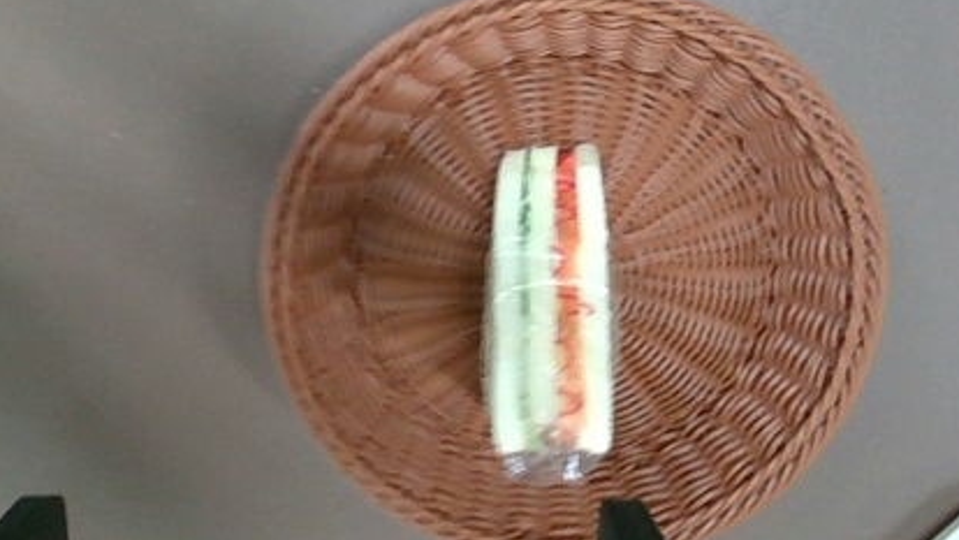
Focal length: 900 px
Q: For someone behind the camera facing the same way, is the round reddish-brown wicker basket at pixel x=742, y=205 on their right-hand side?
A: yes
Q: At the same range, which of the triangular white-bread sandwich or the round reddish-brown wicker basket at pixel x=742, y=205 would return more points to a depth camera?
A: the round reddish-brown wicker basket
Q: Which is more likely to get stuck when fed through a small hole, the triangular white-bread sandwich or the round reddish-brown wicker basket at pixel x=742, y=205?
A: the round reddish-brown wicker basket
